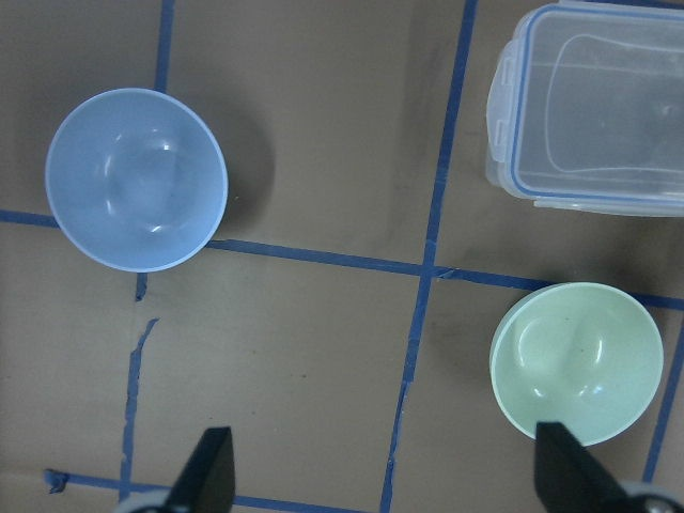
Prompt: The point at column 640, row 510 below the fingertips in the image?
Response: yes

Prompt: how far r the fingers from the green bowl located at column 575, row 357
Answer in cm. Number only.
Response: 34

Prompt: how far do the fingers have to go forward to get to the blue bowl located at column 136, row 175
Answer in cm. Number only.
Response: 28

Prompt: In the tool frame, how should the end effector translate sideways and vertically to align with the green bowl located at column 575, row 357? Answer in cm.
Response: 19 to the right and 6 down

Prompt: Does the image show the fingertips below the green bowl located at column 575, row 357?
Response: yes

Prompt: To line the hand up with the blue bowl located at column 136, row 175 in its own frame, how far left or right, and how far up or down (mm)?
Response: 190 to the left and 97 up

